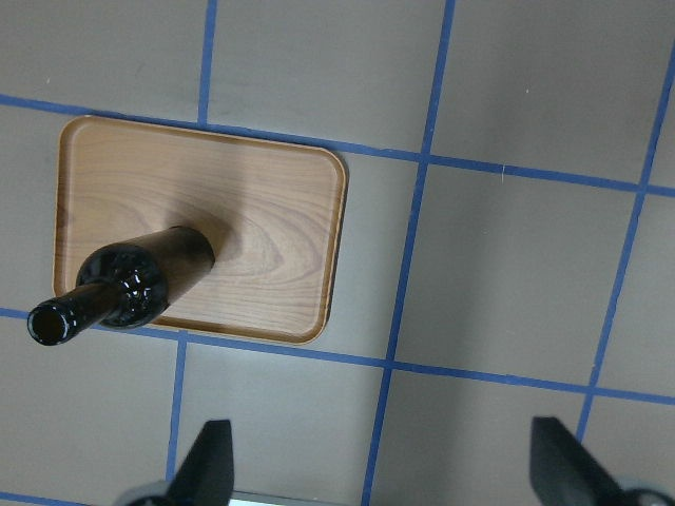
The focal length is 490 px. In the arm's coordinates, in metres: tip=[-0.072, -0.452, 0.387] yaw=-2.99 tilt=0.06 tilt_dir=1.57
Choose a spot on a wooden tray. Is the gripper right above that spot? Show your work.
Wooden tray: at (266, 200)
Where the gripper would land: (355, 247)
Gap right in the image: about -0.097 m
Gap up in the image: about 0.053 m
Image right, in the arm's axes = (cos(yaw), sin(yaw)) = (cos(-2.99), sin(-2.99)) = (-0.989, -0.151)
Image up, in the arm's axes = (-sin(yaw), cos(yaw)) = (0.151, -0.989)
Move = gap right * image right + gap up * image up = -0.097 * (-0.989, -0.151) + 0.053 * (0.151, -0.989) = (0.104, -0.038) m
New position = tip + move = (-0.072, -0.452) + (0.104, -0.038) = (0.032, -0.490) m
Distance to move = sqrt(0.104^2 + (-0.038)^2) = 0.111 m
Lined up (within 0.02 m)? 0.111 >= 0.02, so no
